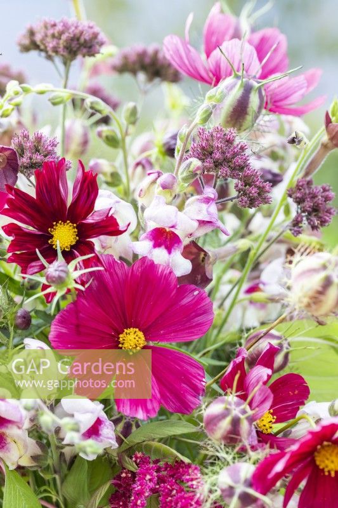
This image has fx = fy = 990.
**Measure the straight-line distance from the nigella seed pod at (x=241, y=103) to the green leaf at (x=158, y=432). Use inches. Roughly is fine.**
about 6 inches

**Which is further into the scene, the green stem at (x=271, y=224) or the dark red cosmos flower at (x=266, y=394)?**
the green stem

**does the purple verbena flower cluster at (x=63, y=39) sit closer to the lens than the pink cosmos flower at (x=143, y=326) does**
no

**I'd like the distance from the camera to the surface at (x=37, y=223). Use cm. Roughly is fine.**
about 43 centimetres

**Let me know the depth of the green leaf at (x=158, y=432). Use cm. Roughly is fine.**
about 42 centimetres

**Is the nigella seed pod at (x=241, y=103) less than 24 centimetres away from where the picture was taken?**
no

